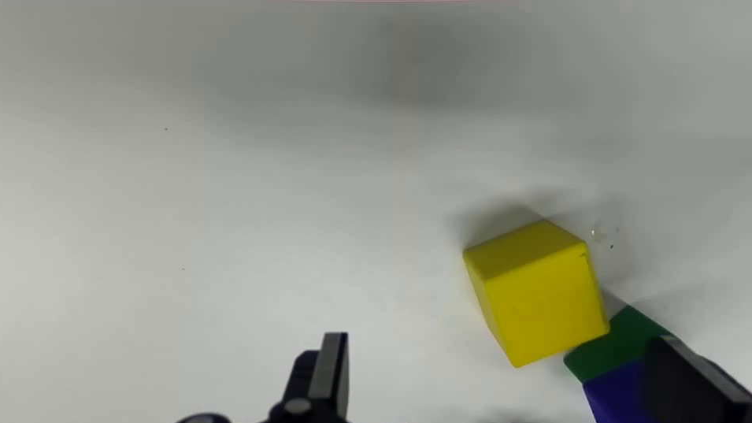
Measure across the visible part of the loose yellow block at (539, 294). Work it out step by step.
Real size ≈ 6.5 cm
Endpoints: (516, 230), (560, 351)
Size in pixels = √((560 − 516)² + (351 − 230)²) = 129 px
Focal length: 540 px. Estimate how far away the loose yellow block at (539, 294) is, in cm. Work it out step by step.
Depth = focal length × real size ÷ size in pixels = 540 × 6.5 ÷ 129 = 27.2 cm
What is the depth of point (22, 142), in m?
0.260
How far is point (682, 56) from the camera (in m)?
0.268
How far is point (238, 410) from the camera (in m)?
0.312
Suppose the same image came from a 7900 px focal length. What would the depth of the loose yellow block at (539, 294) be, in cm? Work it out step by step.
Depth = focal length × real size ÷ size in pixels = 7900 × 6.5 ÷ 129 = 398.1 cm
